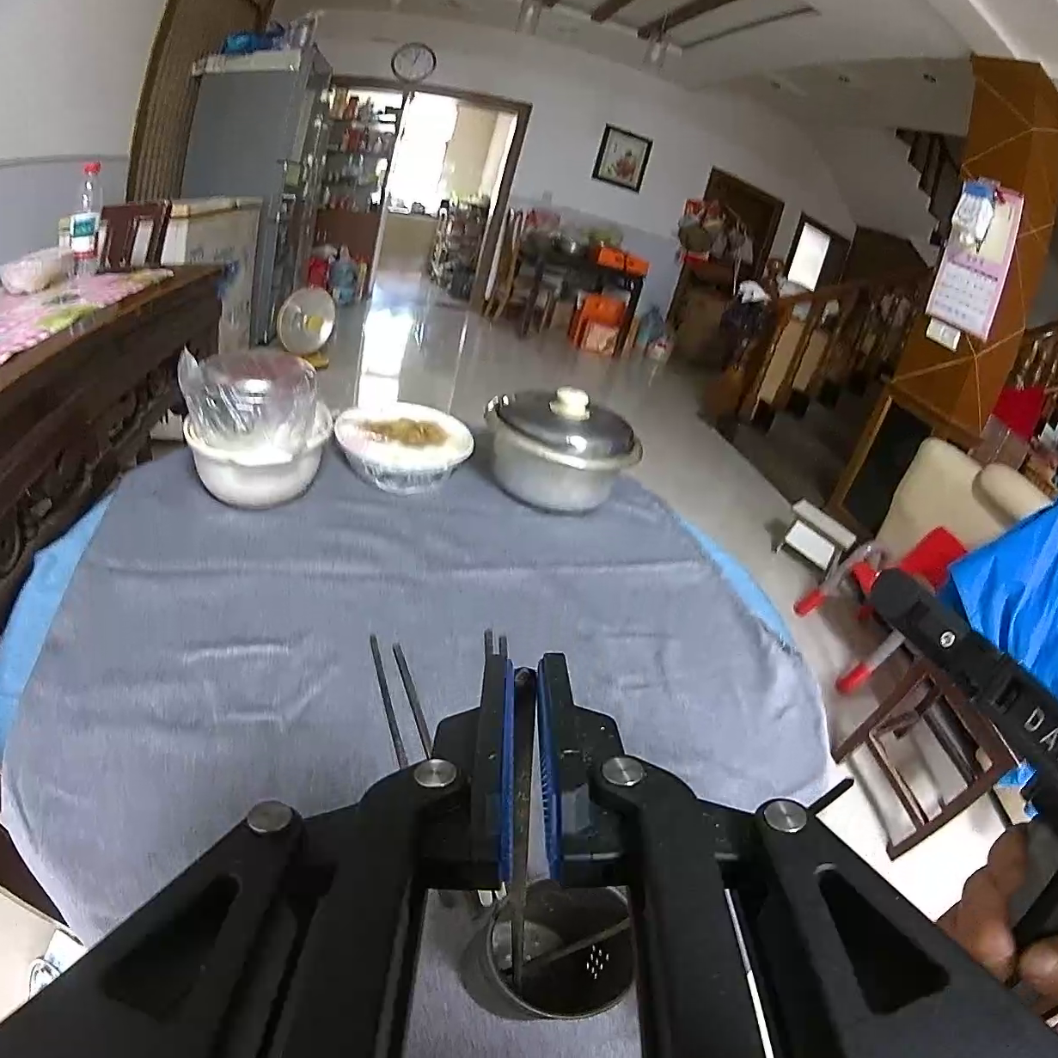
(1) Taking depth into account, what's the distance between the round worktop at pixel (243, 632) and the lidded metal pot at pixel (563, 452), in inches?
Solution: approx. 16.4 in
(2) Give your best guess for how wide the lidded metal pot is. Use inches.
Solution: approx. 8.0 in
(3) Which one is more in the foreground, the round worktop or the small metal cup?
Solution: the small metal cup
